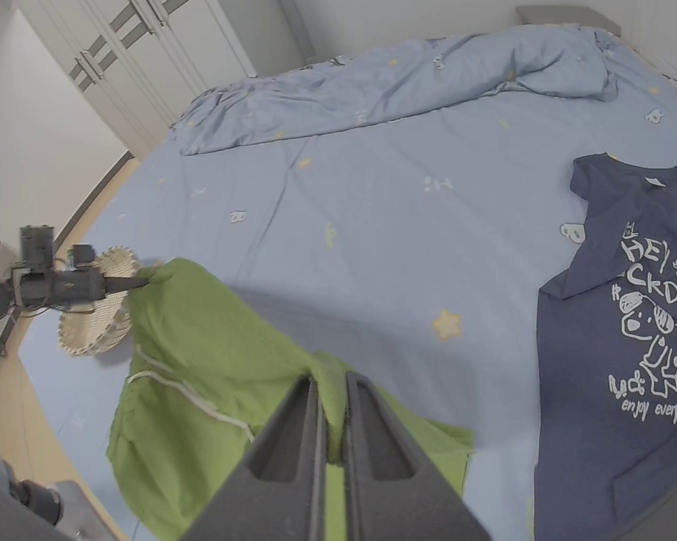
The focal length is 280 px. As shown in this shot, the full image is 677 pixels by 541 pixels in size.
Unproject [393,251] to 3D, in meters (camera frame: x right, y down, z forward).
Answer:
(0.079, -0.026, 0.394)

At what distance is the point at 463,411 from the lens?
0.873 feet

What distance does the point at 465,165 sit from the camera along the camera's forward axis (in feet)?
1.415

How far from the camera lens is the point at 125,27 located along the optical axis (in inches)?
33.53

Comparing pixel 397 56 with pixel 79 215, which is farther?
pixel 79 215

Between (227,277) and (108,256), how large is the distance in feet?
1.245

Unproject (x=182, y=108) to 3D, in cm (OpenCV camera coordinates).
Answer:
(-92.8, -93.9, 132.4)

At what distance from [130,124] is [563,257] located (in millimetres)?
2395

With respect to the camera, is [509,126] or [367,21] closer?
[509,126]

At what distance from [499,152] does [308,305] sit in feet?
1.360

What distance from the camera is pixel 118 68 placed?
1.100 metres

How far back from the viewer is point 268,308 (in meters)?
0.411

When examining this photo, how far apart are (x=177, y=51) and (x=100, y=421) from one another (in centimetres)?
153.0

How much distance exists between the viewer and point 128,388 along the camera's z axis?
35.4 centimetres

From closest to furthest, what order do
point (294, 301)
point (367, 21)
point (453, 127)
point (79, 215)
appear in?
point (294, 301) → point (453, 127) → point (367, 21) → point (79, 215)

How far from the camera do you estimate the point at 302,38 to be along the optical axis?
1.253 metres

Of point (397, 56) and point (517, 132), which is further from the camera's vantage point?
point (397, 56)

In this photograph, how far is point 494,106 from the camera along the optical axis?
0.489m

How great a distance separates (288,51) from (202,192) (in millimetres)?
1130

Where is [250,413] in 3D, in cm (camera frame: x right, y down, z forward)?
(-9.6, 16.2, 28.7)

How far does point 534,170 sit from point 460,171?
12.5 cm

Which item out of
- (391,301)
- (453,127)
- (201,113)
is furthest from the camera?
(201,113)

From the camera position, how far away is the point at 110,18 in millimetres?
802
